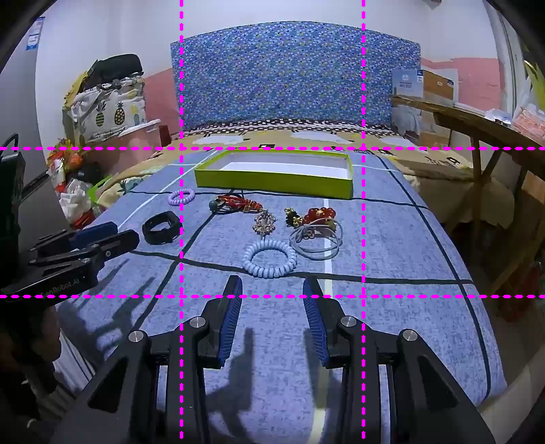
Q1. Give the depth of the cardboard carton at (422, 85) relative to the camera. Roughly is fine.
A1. 762 millimetres

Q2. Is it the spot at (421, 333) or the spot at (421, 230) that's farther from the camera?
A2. The spot at (421, 230)

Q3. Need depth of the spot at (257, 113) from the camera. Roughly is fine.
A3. 1397 millimetres

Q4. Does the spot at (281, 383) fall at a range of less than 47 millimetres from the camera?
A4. No

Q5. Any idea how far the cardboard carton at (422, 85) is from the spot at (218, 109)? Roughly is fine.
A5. 1438 millimetres

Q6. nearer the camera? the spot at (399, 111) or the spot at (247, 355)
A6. The spot at (247, 355)

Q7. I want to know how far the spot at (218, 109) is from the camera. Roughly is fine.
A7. 1385 millimetres

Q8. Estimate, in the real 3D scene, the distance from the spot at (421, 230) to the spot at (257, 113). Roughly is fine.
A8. 1479 millimetres

